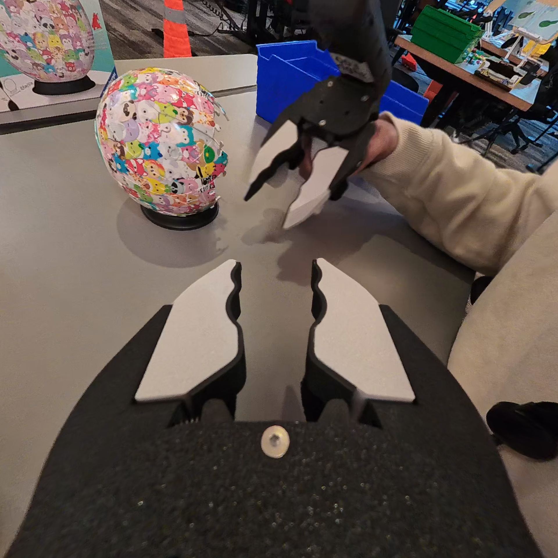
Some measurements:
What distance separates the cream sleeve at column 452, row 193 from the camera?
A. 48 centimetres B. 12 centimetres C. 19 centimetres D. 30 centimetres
D.
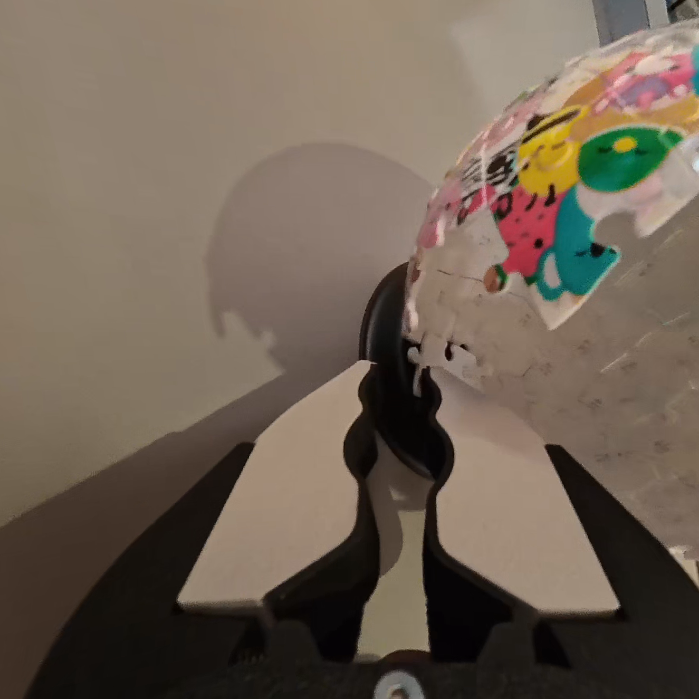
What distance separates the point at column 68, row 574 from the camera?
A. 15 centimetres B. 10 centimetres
B.
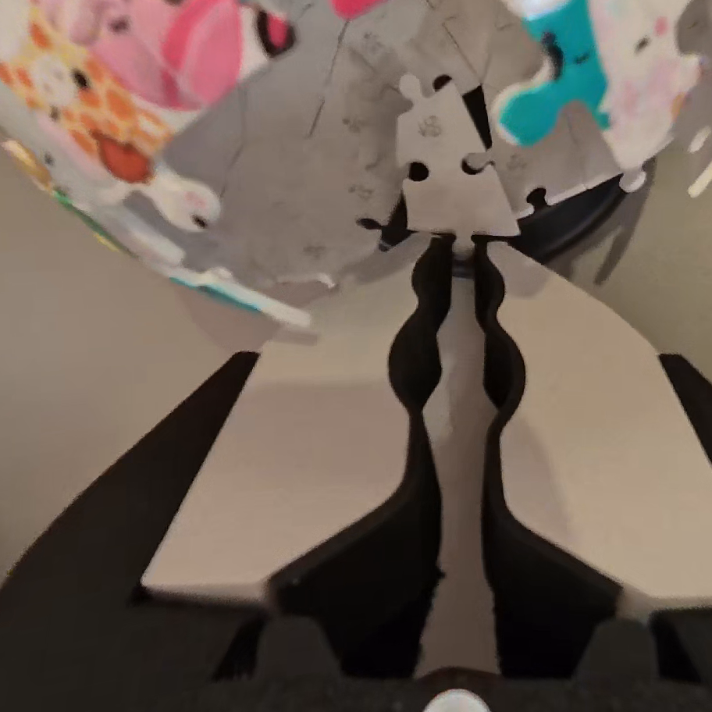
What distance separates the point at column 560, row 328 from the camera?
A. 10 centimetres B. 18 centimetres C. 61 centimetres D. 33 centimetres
A.
